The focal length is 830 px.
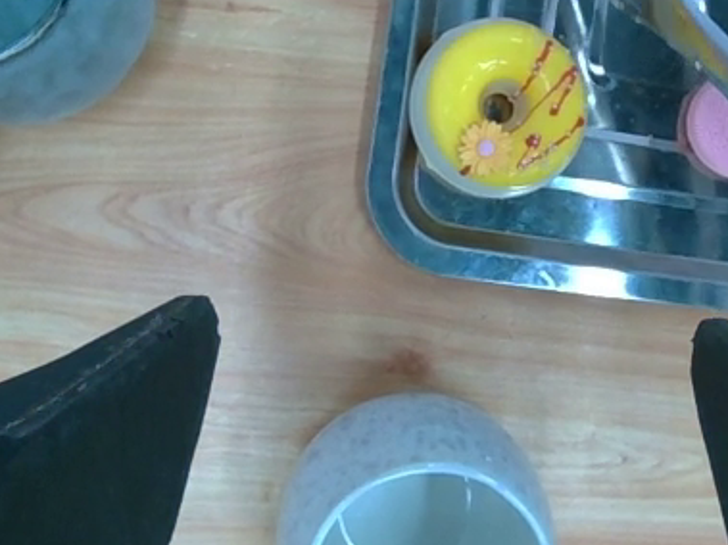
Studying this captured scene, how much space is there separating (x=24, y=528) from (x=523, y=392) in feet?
0.894

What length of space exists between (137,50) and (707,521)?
29.9 cm

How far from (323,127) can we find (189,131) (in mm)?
52

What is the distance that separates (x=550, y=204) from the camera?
0.338 metres

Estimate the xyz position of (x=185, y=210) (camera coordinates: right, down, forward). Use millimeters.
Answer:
(-69, -25, 333)

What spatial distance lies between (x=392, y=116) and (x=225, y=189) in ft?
0.235

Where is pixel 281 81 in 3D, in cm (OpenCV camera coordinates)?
(-3.2, -7.6, 33.1)

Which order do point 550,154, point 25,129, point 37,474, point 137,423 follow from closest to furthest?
point 37,474 → point 137,423 → point 550,154 → point 25,129

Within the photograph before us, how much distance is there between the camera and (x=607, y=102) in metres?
0.336

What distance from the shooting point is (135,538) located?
0.121 m

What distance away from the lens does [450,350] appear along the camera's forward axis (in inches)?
13.41

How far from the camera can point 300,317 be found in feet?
1.107

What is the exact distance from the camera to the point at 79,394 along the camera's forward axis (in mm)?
103

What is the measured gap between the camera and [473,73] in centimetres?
30.4

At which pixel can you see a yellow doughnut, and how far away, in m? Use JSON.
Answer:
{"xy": [502, 106], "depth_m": 0.306}

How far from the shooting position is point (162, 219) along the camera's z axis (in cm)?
33.3

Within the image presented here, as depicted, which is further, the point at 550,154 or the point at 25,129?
the point at 25,129

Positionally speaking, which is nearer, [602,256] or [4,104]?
[4,104]
